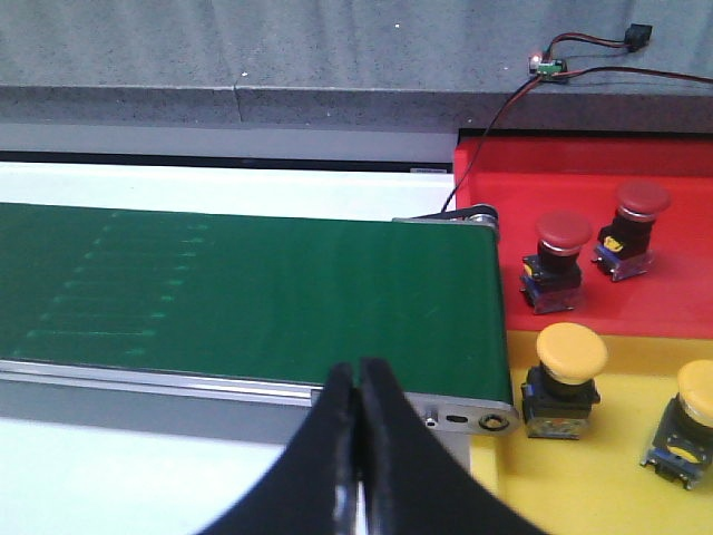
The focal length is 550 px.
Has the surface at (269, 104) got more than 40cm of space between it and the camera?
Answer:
Yes.
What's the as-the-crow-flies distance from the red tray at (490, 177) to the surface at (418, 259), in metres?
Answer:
0.23
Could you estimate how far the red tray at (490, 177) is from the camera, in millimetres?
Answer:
572
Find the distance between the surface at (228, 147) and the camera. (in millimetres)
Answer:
610
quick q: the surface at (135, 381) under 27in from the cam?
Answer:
Yes.
